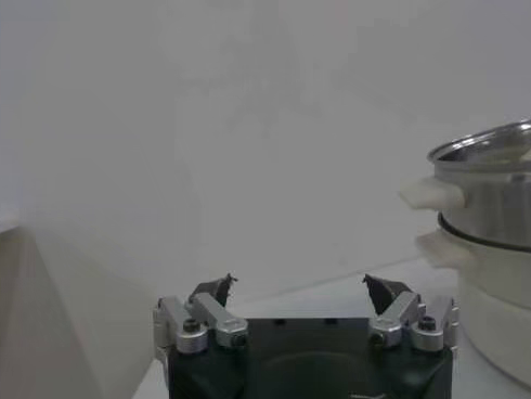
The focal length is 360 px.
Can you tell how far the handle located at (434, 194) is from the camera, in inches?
The range from the camera to the handle located at (434, 194) is 13.6 inches.
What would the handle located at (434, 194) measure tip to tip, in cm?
The longest measurement of the handle located at (434, 194) is around 6.7 centimeters.
